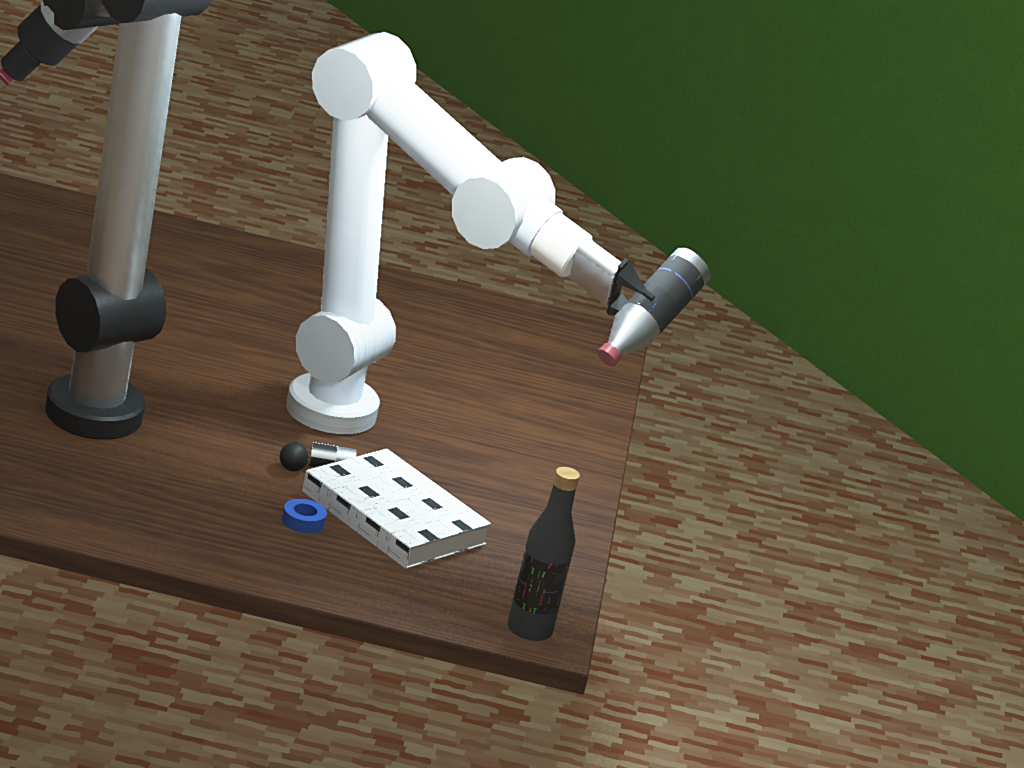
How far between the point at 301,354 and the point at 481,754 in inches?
45.72

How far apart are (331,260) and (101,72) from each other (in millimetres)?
3466

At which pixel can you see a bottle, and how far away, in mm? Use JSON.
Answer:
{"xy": [545, 563], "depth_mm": 3642}

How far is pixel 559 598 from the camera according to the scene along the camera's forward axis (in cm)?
368.2

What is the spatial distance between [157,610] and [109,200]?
1.51 metres

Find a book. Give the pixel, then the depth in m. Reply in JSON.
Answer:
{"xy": [396, 508], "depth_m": 3.856}

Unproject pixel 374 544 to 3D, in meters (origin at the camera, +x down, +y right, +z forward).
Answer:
(0.212, -0.181, 3.824)

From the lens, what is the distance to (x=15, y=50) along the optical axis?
156.44 inches

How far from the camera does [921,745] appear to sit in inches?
207.92

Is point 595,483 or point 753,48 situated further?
point 753,48

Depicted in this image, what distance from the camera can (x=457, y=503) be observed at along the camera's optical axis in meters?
3.90

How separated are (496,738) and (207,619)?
1.870 feet

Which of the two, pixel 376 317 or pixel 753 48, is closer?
pixel 376 317

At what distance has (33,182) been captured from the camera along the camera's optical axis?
15.127 ft

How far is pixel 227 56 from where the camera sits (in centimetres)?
758.9

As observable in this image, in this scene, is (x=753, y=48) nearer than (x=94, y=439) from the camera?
No

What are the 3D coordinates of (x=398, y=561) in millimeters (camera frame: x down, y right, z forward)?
(232, -148, 3795)

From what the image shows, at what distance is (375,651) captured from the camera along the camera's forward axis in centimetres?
518.5

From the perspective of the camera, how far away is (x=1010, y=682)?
554.8 cm
